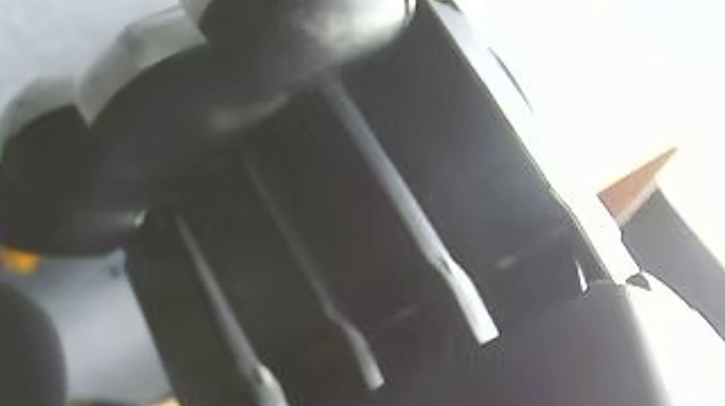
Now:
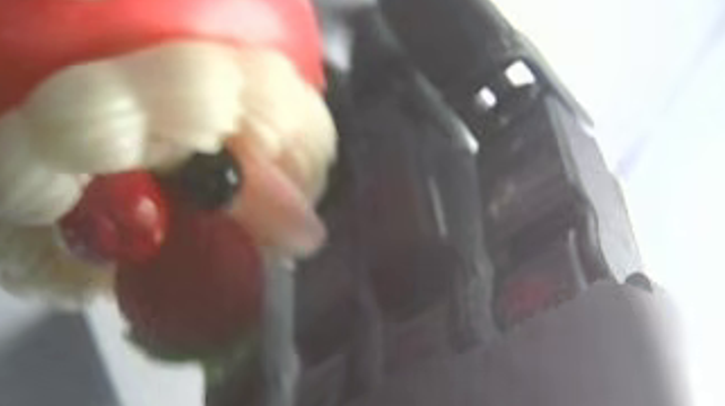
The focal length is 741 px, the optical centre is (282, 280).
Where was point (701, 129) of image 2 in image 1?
out of view
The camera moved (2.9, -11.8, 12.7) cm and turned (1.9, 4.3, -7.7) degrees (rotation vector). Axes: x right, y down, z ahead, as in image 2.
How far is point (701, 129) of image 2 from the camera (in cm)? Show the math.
Same point in image 1: out of view, so can't triangulate
Depth by eye ≈ 32.6 cm
